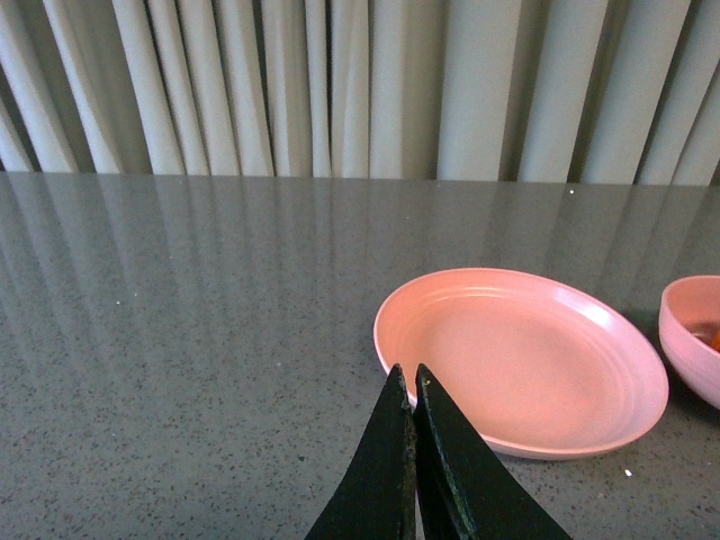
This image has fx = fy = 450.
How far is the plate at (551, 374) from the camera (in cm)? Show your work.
Physical size ≈ 19.0 cm
Edge pixels: (390, 296), (650, 427)
Apparent size = √((650 − 390)² + (427 − 296)²) = 291 px
Depth = focal length × physical size ÷ apparent size = 450 × 19.0 ÷ 291 = 29.4 cm
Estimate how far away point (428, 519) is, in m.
0.081
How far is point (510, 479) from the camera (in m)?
0.067
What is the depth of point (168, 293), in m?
0.414
